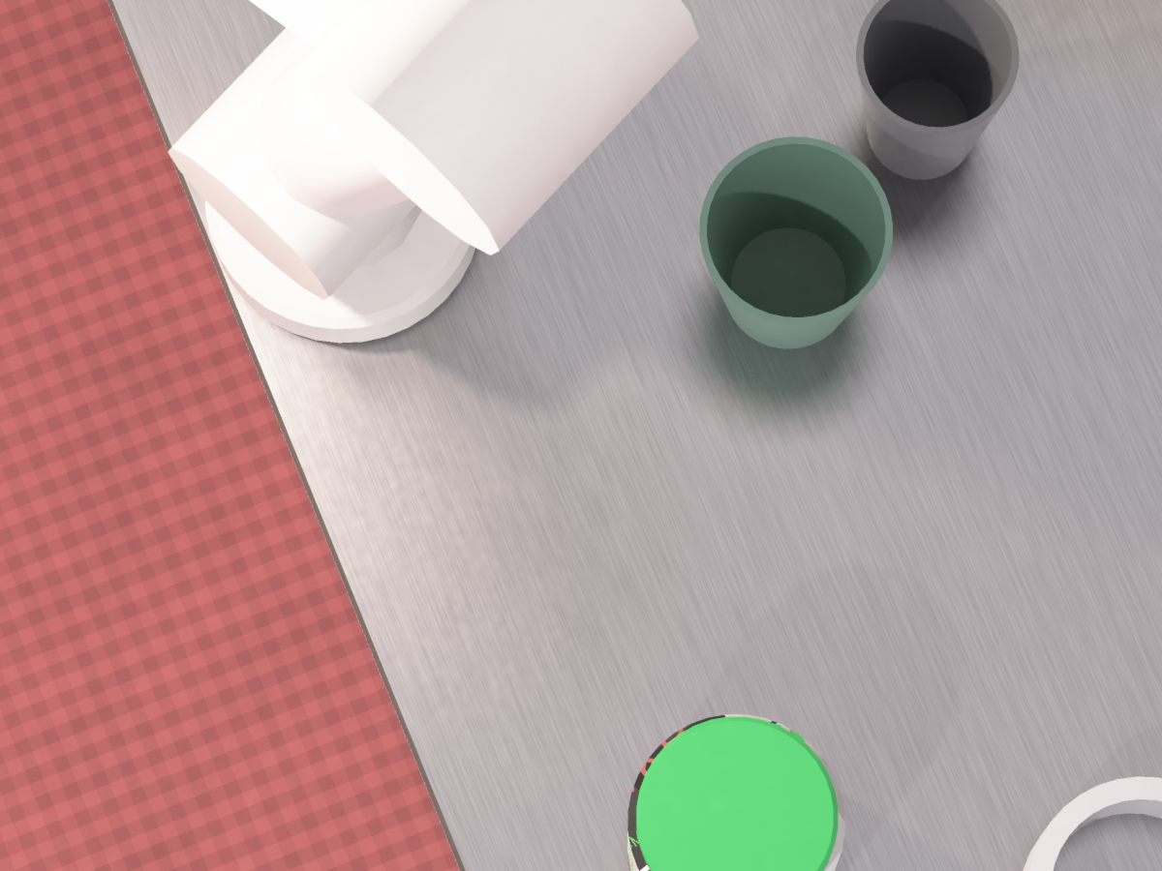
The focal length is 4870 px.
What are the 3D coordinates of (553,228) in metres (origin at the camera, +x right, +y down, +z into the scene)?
(-0.012, -0.088, 2.065)

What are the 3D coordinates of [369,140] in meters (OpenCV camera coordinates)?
(-0.068, -0.095, 1.569)

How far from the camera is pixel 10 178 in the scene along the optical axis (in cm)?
281.0

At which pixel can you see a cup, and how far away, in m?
[932,79], 2.071 m

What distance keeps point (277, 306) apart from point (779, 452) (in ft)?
0.720

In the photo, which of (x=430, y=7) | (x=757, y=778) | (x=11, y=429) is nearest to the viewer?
(x=430, y=7)

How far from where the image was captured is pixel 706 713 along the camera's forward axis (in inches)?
79.70

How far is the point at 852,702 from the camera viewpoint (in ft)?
6.643

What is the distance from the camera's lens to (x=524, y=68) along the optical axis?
152.3 centimetres

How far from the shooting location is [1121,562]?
6.677ft

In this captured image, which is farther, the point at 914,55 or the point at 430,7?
the point at 914,55

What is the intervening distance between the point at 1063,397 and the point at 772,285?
0.131 metres

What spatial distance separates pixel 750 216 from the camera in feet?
6.668

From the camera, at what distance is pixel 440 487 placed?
2.044 metres

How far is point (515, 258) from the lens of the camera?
206.3 cm

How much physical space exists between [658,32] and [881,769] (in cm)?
55.5

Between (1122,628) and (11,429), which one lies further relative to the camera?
(11,429)

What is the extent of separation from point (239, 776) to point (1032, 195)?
83.0 cm
